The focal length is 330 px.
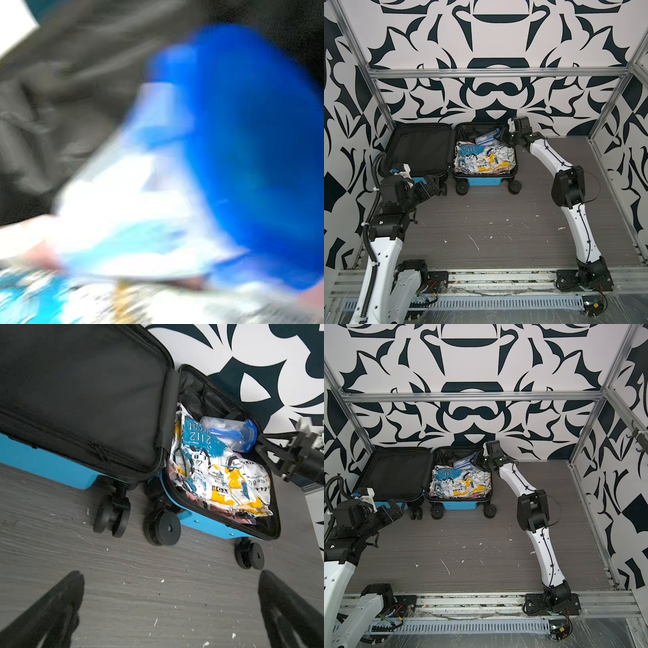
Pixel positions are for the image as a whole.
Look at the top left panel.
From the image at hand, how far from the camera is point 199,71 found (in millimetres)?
108

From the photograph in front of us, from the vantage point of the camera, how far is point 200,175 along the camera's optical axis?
0.101 meters

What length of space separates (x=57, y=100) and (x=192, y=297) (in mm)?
166

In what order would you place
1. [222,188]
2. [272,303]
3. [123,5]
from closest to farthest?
[222,188] < [272,303] < [123,5]

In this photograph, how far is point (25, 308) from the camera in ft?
0.637

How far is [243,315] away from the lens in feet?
0.435

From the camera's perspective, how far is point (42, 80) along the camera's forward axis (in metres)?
0.237

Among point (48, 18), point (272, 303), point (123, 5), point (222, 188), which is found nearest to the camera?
point (222, 188)

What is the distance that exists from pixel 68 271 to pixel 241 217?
136 millimetres

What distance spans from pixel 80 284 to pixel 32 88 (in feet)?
0.469

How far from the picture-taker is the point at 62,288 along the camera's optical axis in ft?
0.617

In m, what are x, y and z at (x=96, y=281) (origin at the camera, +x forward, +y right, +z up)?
(0.181, -0.038, -0.064)

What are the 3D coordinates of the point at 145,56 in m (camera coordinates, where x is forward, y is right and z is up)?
(0.195, -0.011, 0.056)

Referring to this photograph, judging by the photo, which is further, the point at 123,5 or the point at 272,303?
the point at 123,5

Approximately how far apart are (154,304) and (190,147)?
8.6 cm

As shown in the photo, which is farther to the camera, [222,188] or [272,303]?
[272,303]

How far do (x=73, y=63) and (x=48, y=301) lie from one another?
143mm

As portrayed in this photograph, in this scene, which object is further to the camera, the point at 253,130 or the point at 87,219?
the point at 87,219

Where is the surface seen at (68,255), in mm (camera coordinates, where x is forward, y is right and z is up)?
(196, -58, -54)

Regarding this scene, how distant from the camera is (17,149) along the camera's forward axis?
0.275 m

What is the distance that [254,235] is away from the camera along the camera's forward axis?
0.102m

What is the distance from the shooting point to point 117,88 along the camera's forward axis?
8.44 inches

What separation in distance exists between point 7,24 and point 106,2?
10.7cm
